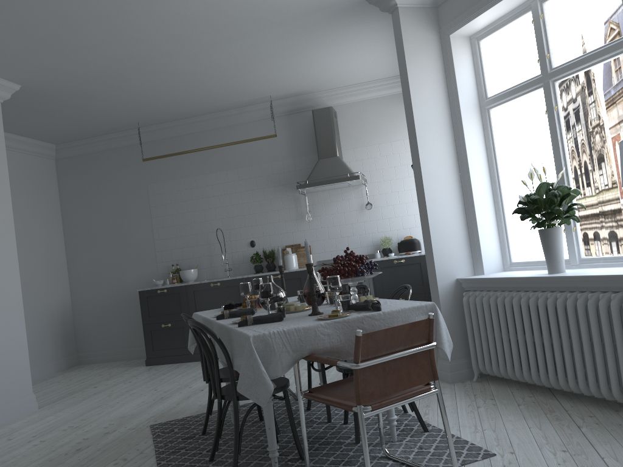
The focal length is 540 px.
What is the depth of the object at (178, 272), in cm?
775.3
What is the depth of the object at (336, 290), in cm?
301.6
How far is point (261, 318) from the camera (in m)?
2.999
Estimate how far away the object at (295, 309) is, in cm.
349.2
